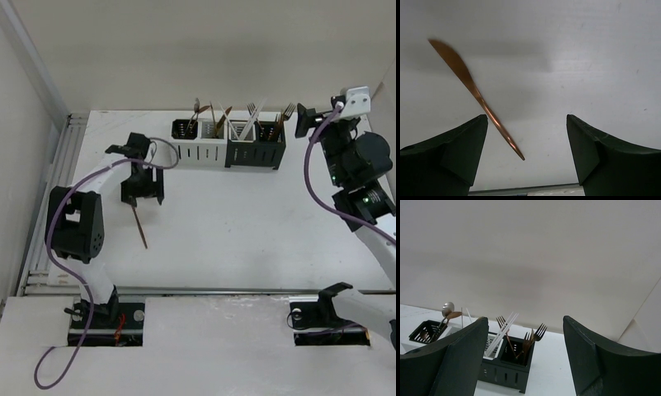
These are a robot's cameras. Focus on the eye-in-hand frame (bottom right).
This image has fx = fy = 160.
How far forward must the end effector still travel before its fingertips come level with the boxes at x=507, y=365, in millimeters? about 60 millimeters
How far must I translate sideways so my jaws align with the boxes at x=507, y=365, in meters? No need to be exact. 0.06 meters to the left
